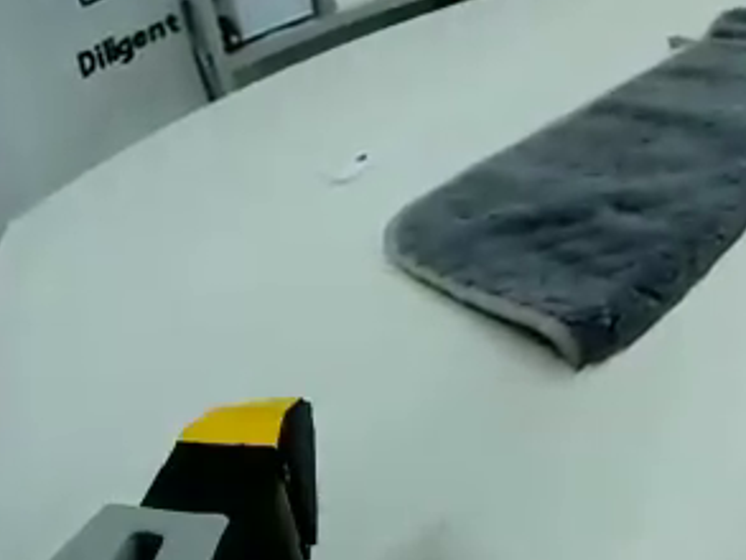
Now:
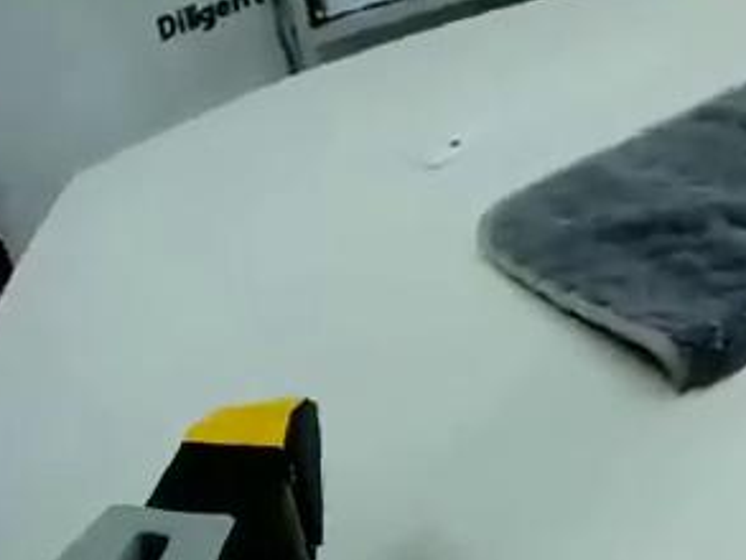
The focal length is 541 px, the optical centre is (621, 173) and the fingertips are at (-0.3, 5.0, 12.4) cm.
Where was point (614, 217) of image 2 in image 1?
[509, 213]
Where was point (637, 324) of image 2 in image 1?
[529, 309]
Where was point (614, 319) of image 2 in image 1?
[509, 307]
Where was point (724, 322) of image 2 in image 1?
[611, 300]
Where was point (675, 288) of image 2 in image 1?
[565, 274]
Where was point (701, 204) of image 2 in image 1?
[591, 195]
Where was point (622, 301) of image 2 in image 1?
[517, 290]
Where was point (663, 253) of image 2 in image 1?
[554, 243]
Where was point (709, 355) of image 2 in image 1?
[597, 331]
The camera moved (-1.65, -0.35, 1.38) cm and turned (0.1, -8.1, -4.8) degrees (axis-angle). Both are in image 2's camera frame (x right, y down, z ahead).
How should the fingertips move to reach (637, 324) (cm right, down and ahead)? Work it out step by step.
In image 1: (529, 309)
Lens distortion: too large to triangulate
Depth by eye ≈ 19.3 cm
Right of the camera ≈ 0.6 cm
Down from the camera ≈ 5.6 cm
From the fingertips = (right, down, depth) − fingertips = (0.6, 5.6, 19.3) − (-0.3, 5.0, 12.4) = (0.9, 0.6, 6.9) cm
Between the fingers? no
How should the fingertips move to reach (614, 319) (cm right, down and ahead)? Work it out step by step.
In image 1: (509, 307)
Lens distortion: too large to triangulate
Depth by eye ≈ 19.9 cm
Right of the camera = (x − centre x) × depth ÷ focal length = (614 − 621) × 19.9 ÷ 541 = -0.3 cm
Down from the camera = (y − centre y) × depth ÷ focal length = (319 − 173) × 19.9 ÷ 541 = 5.4 cm
From the fingertips = (right, down, depth) − fingertips = (-0.3, 5.4, 19.9) − (-0.3, 5.0, 12.4) = (0.0, 0.4, 7.5) cm
Between the fingers? no
